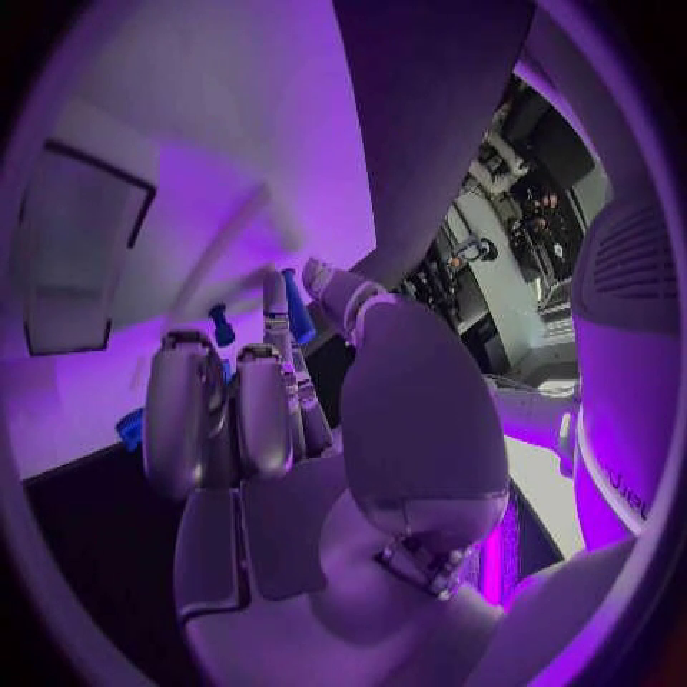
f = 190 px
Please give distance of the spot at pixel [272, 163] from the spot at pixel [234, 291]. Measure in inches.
roughly 2.9 inches
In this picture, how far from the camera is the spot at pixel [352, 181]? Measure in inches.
roughly 4.2 inches
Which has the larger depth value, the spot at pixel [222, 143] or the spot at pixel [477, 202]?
the spot at pixel [477, 202]
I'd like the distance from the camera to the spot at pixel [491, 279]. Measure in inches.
roughly 88.2 inches
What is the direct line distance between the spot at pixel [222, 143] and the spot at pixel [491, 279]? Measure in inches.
roughly 126.4 inches
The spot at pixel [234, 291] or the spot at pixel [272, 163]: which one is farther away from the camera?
the spot at pixel [234, 291]
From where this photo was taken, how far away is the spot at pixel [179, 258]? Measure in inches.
roughly 2.7 inches
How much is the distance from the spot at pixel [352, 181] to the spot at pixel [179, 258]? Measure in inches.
roughly 4.1 inches
